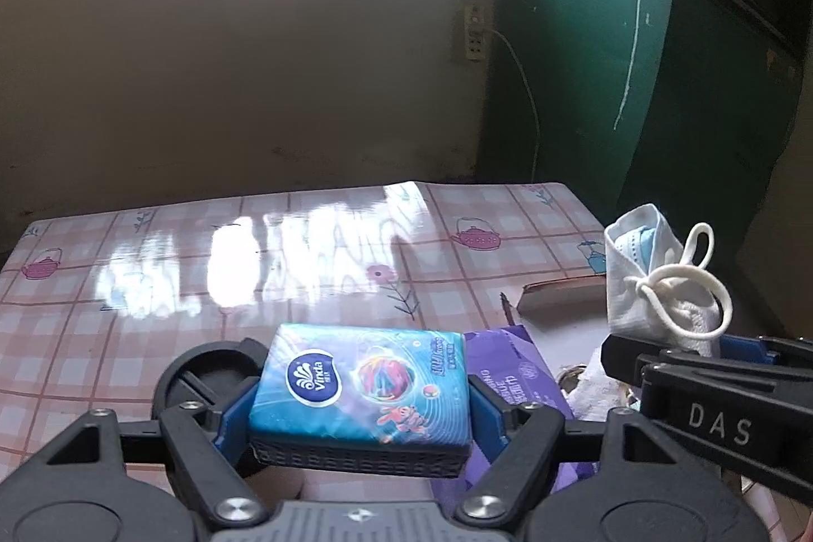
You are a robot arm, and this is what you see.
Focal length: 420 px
Question: If the camera moved only as far as the purple tissue packet near column 503, row 358 is away, would it still fall short of the blue tissue pack near column 344, row 398? Answer in JSON.
Answer: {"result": "no"}

Question: Turn this picture upside down. Is the purple tissue packet near column 503, row 358 then on the right or left of the blue tissue pack near column 344, row 398? Answer in JSON.
Answer: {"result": "left"}

Question: Of the two ends of the x-interval covering the purple tissue packet near column 503, row 358 and the blue tissue pack near column 344, row 398, which, left or right, is set by the purple tissue packet near column 503, row 358? Answer in JSON.
Answer: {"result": "right"}

